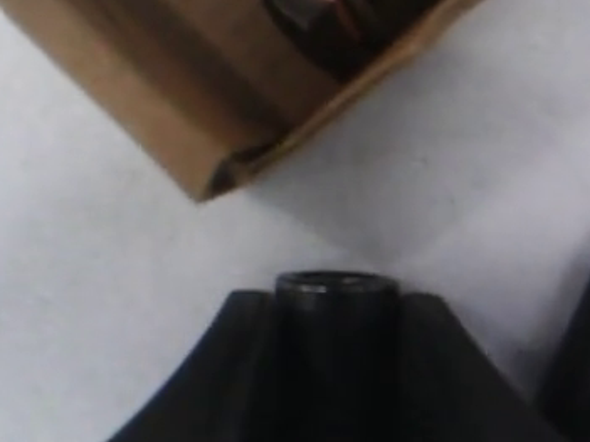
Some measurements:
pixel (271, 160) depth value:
4 inches
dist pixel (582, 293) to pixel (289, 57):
2 inches
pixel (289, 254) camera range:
5 inches
